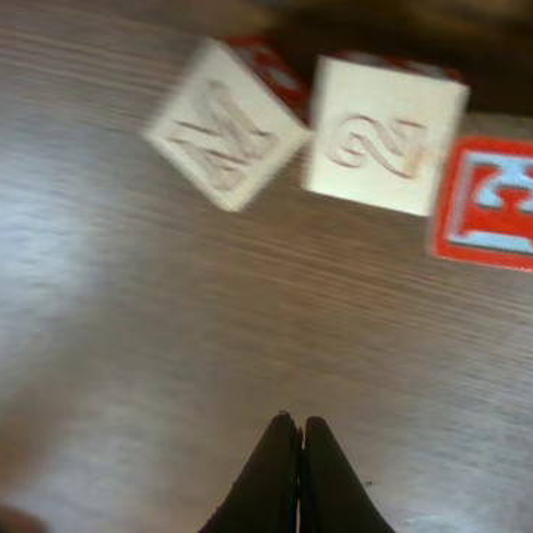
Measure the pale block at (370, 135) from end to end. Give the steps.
Real span ≈ 3.0 cm
Edge pixels: (312, 125), (447, 149)
Span in pixels = √((447 − 312)² + (149 − 125)²) = 137 px
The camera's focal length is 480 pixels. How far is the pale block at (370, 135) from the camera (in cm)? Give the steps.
Depth = focal length × real span ÷ span in pixels = 480 × 3.0 ÷ 137 = 10.5 cm
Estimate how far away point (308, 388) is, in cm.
18.6
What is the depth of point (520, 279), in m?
0.146
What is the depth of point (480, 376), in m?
0.166
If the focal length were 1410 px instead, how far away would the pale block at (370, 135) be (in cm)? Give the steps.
Depth = focal length × real span ÷ span in pixels = 1410 × 3.0 ÷ 137 = 30.9 cm
